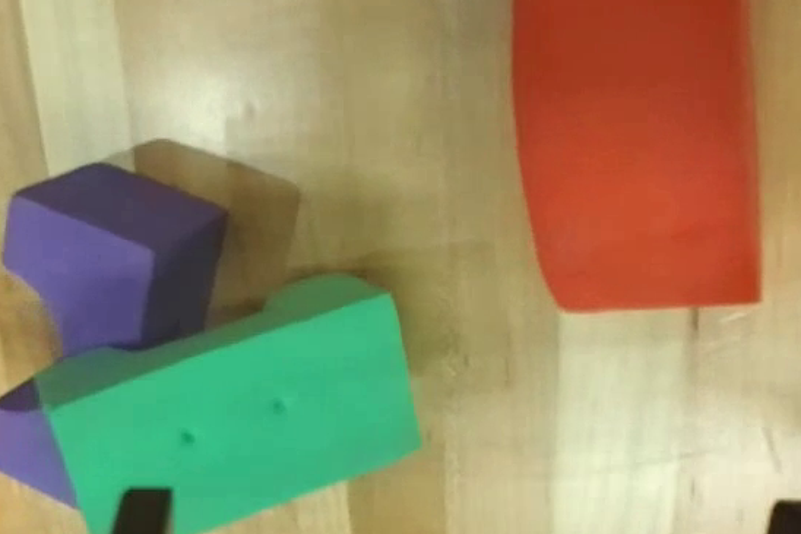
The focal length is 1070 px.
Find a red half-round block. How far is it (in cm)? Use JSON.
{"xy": [633, 108], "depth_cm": 17.8}
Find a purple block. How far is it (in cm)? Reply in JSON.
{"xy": [111, 253], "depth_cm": 23.3}
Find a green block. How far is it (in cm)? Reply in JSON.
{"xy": [243, 417], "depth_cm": 21.7}
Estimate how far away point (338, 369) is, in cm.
22.1
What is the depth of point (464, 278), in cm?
24.4
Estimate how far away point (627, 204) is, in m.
0.18
